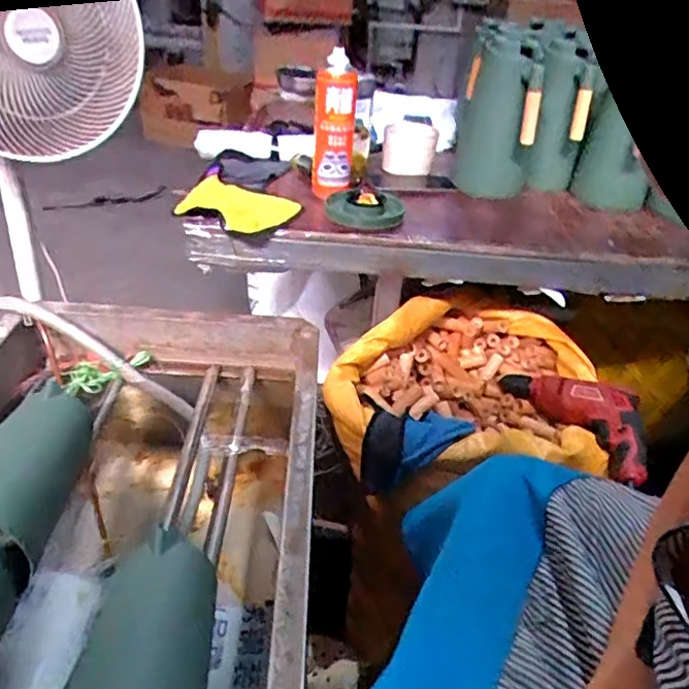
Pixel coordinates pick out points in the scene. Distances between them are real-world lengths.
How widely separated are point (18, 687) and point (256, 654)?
0.31 metres

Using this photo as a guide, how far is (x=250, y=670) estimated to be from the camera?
0.80m

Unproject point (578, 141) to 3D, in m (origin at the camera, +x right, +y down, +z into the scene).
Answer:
(0.416, -0.361, 1.059)

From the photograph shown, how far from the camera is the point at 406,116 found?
1.28 m

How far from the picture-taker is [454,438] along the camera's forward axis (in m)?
0.77

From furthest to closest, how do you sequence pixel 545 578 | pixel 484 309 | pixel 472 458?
pixel 484 309 > pixel 472 458 > pixel 545 578

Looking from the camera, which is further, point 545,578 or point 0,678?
point 0,678

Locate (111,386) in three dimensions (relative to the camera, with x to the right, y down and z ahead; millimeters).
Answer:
(-374, 67, 957)

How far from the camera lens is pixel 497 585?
51.4 centimetres

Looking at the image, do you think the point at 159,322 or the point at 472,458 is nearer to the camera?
the point at 472,458

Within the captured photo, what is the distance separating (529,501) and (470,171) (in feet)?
2.26

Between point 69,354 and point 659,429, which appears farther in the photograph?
point 659,429

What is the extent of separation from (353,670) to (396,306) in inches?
21.40

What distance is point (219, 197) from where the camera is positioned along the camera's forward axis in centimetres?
99.3

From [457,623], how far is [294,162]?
0.86m

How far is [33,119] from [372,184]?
59.7 centimetres

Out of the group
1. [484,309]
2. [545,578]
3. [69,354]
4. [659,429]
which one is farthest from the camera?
[659,429]

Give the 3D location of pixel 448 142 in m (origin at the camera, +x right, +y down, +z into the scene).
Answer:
(0.226, -0.440, 1.298)

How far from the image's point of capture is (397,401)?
0.94m

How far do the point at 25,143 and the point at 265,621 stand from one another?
0.94 metres

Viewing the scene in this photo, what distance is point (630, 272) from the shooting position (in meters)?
0.93

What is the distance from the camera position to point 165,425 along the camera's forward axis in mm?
1081

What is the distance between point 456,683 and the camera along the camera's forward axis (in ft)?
1.45
